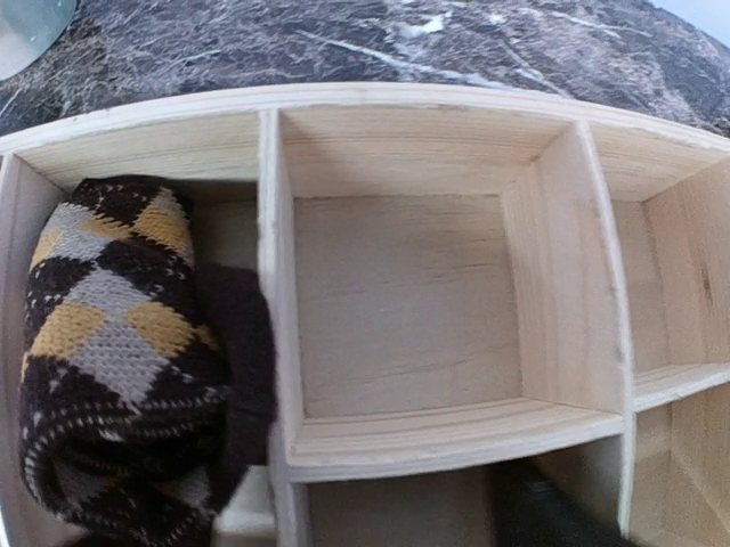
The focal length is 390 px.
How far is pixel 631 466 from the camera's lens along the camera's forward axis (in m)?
0.07

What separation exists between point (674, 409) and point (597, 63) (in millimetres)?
173

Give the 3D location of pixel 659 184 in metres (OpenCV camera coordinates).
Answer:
(0.121, -0.036, 0.119)

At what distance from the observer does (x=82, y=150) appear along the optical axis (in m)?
0.08

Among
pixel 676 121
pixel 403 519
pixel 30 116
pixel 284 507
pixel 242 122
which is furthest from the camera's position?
pixel 676 121

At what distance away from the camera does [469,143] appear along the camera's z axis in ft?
0.32

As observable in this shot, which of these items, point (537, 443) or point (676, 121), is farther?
point (676, 121)

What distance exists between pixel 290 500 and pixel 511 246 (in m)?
0.10

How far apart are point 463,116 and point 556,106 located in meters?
0.03

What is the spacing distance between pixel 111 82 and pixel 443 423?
0.19 m

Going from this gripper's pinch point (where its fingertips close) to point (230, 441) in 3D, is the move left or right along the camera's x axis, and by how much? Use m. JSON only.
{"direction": "left", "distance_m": 0.020}

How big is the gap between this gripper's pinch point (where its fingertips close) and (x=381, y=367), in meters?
0.04

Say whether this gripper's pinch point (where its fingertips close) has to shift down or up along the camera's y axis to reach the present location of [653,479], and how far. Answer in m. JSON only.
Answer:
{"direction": "down", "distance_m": 0.035}

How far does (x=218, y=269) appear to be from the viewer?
7.9 centimetres

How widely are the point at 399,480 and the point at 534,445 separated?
2.29 inches

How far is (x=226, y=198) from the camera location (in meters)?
0.12

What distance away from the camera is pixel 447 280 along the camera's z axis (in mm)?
127

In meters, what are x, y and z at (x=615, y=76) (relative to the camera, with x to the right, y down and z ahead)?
(0.138, -0.104, 0.156)

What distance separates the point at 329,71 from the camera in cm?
14.3

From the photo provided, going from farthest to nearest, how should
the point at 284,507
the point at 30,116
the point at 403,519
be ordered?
1. the point at 30,116
2. the point at 403,519
3. the point at 284,507

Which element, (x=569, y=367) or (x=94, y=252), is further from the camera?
(x=569, y=367)

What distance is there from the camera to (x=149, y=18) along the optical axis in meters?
0.15

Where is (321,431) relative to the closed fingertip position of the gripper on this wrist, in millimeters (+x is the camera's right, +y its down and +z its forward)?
(-9, -12, 1)

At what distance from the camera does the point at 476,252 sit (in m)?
0.13

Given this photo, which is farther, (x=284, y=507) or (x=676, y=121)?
(x=676, y=121)

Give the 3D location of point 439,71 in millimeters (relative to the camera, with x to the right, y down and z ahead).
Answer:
(36, -85, 146)

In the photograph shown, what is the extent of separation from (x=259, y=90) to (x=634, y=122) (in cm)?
10.2
